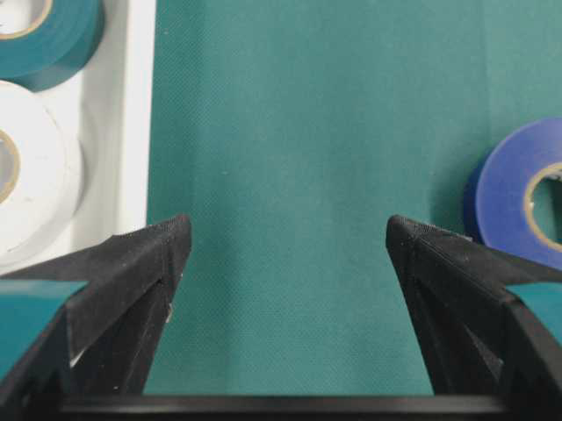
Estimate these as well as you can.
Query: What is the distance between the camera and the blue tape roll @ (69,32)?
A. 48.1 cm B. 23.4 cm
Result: B
